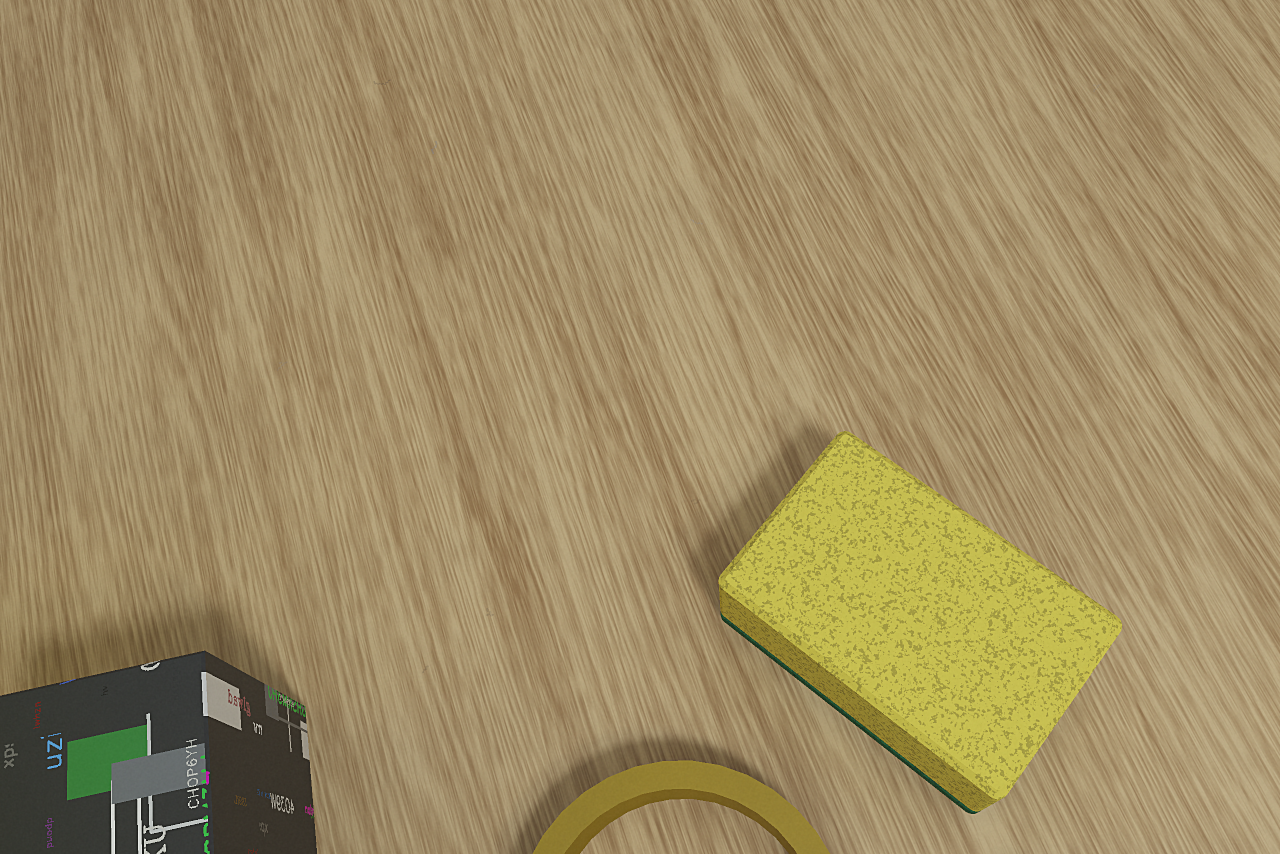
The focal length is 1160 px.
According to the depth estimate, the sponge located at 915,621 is 32.1 cm from the camera.
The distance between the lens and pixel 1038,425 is 38.4 cm.
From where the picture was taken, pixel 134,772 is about 28.4 cm away.
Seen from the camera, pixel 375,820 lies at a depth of 34.9 cm.
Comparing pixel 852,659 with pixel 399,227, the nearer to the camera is pixel 852,659.
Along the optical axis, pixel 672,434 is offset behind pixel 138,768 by 10.9 cm.
